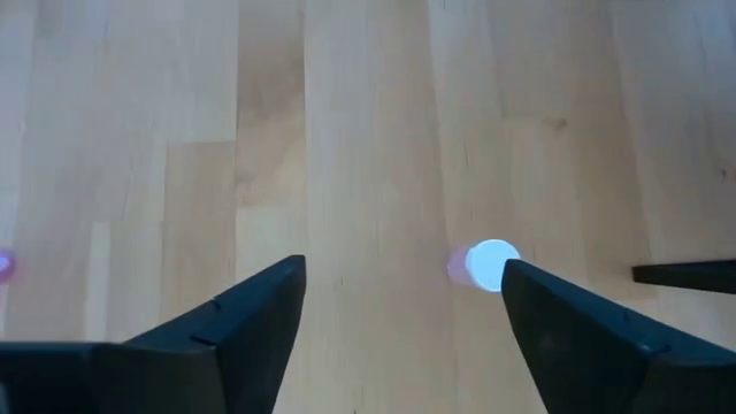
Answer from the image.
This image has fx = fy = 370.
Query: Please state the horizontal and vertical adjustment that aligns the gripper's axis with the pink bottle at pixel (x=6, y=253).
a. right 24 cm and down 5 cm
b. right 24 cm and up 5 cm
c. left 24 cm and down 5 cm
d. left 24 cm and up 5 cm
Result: c
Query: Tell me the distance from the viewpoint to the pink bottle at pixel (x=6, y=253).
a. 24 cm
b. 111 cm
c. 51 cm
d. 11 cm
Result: a
